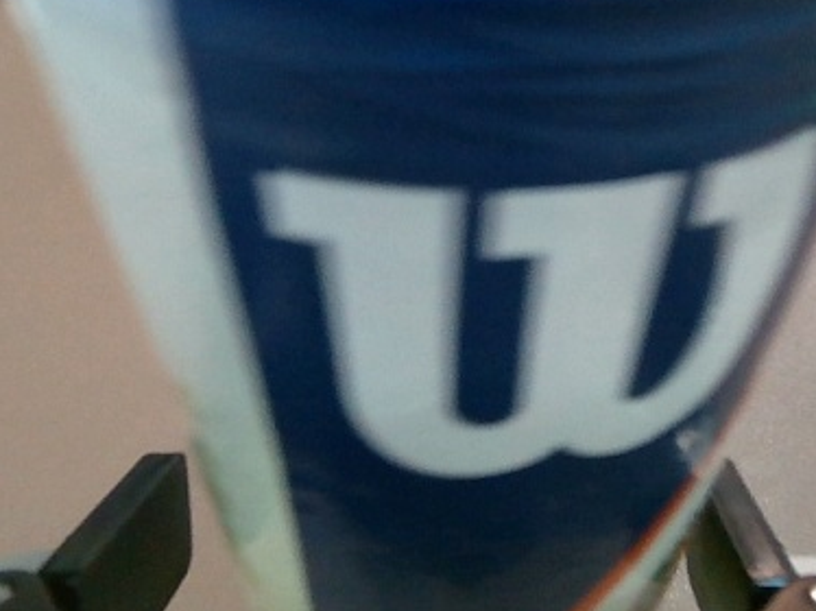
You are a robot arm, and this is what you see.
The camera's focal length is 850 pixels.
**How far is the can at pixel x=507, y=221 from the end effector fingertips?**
The fingertips are 8.6 centimeters from the can at pixel x=507, y=221.

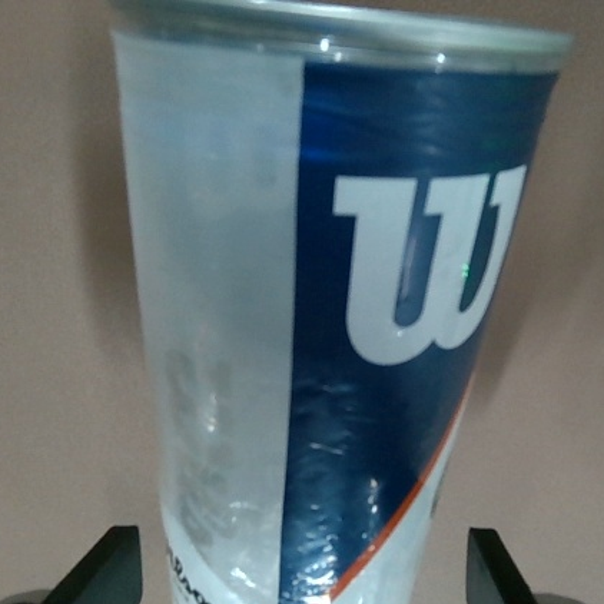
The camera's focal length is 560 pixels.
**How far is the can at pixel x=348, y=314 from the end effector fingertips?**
The fingertips are 10.6 centimeters from the can at pixel x=348, y=314.

